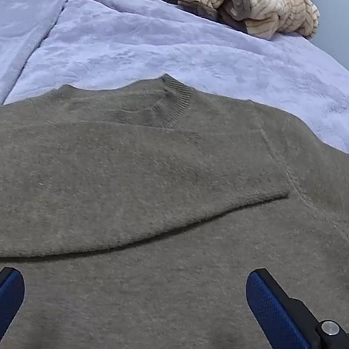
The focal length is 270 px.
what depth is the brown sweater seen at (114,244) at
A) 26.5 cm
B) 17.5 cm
B)
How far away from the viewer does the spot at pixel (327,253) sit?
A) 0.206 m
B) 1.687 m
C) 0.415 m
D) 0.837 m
A)
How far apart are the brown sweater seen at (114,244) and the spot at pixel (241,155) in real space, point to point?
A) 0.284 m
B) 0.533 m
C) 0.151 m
C)
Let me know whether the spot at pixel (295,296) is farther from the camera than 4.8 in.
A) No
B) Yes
B)
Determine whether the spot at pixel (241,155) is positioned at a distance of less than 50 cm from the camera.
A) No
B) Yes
B)
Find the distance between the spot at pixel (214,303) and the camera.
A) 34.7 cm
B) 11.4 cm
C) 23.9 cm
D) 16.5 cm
D)
